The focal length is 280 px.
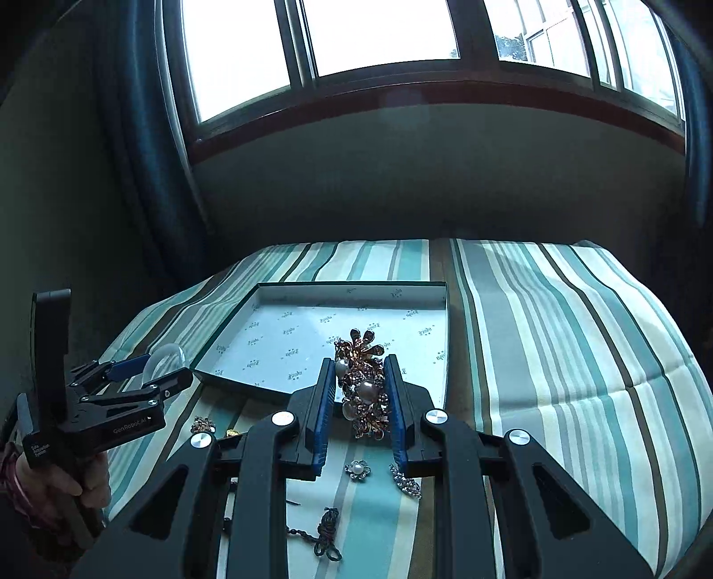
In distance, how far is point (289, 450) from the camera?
6.6cm

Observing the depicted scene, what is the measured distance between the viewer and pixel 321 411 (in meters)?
0.081

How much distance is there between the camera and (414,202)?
2.581 ft

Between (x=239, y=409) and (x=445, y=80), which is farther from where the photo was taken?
(x=445, y=80)

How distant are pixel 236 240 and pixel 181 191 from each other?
31.5 centimetres

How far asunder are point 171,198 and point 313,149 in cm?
52.4

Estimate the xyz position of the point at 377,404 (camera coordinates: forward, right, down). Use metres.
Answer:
(0.115, 0.008, 0.047)

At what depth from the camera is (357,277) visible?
0.499 metres

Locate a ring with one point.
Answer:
(358,470)

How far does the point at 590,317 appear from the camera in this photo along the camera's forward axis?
0.299 metres

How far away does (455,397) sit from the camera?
0.874ft

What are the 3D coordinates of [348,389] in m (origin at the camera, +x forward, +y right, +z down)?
(0.121, -0.006, 0.042)

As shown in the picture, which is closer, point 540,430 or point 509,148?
point 540,430

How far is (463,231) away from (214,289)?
29.22 inches

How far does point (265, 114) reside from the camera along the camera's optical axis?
0.697m

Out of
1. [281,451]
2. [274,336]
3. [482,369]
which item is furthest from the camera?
[274,336]

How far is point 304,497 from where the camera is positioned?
20.1 centimetres

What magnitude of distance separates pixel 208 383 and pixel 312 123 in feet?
2.456

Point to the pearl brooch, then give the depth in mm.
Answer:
[363,388], 118 mm
